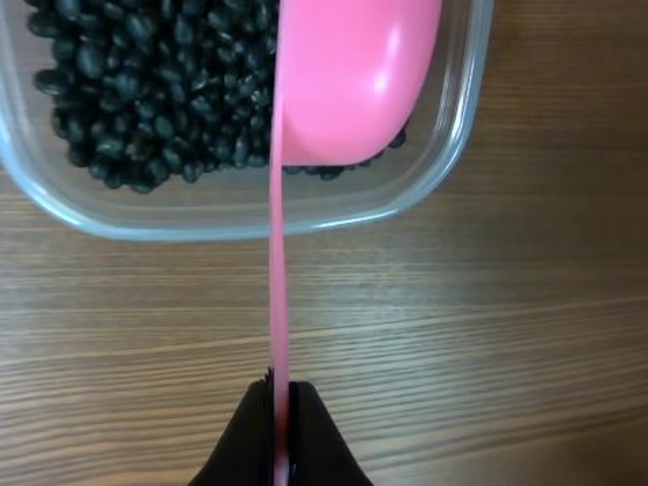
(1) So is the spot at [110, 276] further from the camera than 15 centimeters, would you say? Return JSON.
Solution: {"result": true}
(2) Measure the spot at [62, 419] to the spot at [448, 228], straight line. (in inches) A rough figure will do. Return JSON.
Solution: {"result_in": 10}
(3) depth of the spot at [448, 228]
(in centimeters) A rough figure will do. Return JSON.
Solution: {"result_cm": 27}
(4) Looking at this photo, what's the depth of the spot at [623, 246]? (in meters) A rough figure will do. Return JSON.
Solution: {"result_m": 0.32}
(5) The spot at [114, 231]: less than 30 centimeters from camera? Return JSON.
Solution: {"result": true}
